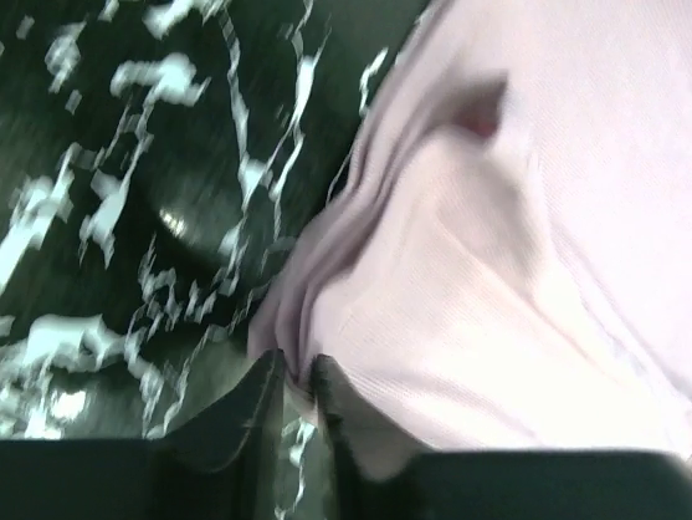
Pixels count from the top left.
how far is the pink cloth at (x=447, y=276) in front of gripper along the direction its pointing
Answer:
Close to 45 mm.
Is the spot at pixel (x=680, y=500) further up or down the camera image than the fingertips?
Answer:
The spot at pixel (x=680, y=500) is further down in the camera image.
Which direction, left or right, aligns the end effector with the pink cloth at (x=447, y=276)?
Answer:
Going by the photo, right.
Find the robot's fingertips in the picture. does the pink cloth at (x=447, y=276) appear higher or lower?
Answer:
The pink cloth at (x=447, y=276) is higher in the picture.
